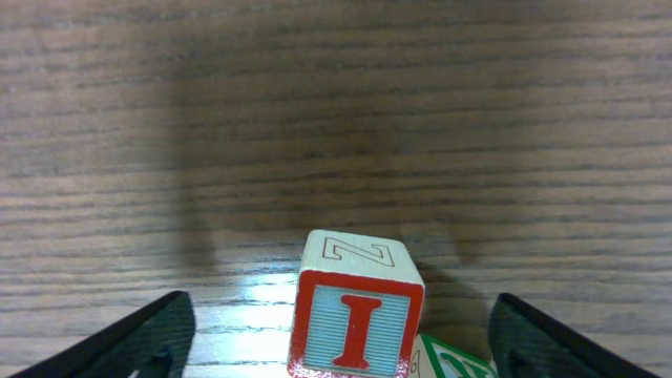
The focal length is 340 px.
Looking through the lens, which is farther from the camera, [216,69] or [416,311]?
[216,69]

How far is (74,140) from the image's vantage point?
0.105m

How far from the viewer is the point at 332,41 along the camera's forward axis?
0.329 feet

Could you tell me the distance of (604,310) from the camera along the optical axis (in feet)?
0.379

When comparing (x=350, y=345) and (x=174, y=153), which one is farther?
(x=174, y=153)

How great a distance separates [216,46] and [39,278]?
3.84 inches

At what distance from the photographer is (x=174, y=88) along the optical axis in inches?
4.03

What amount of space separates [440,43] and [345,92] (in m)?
0.031

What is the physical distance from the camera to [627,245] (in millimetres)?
111

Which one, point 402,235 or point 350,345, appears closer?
point 350,345

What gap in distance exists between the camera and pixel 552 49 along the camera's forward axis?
3.96 inches

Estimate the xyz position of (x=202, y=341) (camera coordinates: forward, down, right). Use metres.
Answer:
(0.117, 0.053, -0.047)

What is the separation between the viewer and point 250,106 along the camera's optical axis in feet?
0.340

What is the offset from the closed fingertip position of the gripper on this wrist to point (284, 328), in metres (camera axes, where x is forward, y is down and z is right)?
(0.021, 0.014, -0.018)

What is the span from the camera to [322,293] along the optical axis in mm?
80

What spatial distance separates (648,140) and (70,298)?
0.639 ft

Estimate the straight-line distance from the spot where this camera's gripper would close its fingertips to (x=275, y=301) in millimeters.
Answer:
28

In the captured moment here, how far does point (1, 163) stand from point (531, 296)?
0.581 ft

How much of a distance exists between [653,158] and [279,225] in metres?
0.120

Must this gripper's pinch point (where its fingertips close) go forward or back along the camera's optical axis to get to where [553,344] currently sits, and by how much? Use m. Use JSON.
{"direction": "back", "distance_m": 0.028}

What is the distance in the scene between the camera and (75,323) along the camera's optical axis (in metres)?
0.116

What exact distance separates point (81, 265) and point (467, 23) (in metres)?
0.144

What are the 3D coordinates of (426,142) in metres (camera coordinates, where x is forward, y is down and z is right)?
(0.105, -0.015, 0.027)

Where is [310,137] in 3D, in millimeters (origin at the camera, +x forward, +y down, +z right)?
(105, -16, -9)

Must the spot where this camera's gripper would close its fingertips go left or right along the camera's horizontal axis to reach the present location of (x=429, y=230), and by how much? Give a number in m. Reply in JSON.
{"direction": "right", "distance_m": 0.031}
